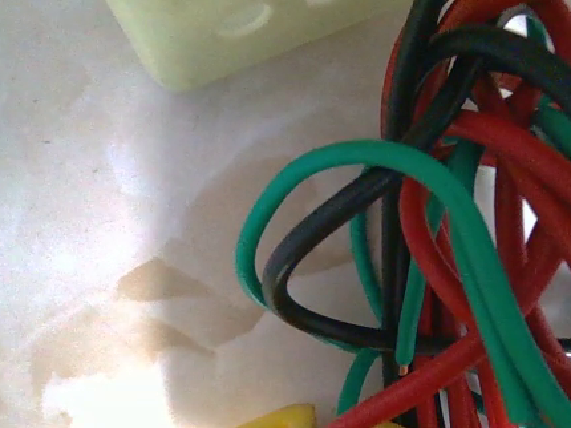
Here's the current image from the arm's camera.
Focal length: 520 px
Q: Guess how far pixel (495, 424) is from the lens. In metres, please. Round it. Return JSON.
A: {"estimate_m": 0.08}
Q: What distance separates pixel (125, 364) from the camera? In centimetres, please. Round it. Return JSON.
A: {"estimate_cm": 9}
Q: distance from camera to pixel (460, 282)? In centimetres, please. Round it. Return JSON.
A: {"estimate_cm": 7}
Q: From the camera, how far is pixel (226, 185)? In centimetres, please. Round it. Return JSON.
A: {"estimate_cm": 10}
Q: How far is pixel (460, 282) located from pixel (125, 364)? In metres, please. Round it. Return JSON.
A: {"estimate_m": 0.06}
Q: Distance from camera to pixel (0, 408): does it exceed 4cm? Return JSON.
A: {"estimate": true}
